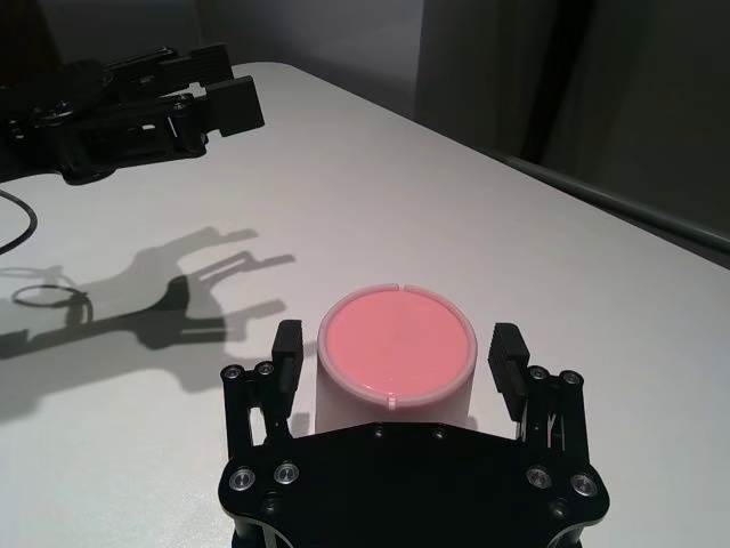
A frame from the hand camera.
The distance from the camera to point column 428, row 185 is 15.5 inches.
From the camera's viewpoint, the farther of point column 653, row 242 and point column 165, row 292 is point column 653, row 242.
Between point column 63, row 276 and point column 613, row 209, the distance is 25.4 inches.
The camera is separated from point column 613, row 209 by 24.7 inches.
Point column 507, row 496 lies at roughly 3.9 inches from the camera.
